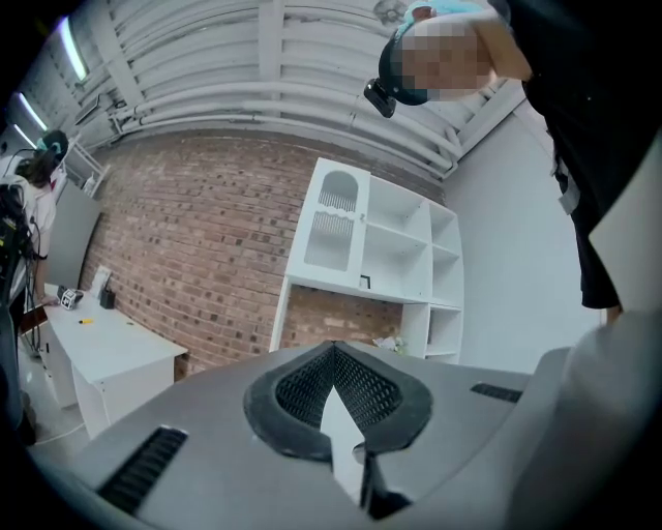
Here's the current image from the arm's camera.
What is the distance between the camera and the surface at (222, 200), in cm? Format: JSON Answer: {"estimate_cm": 89.8}
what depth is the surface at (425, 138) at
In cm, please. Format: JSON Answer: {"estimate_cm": 93.4}
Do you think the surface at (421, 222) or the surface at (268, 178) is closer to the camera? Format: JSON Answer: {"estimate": "surface at (421, 222)"}
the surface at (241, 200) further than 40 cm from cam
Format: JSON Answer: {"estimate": true}
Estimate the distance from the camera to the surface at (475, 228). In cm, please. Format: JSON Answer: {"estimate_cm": 101.5}
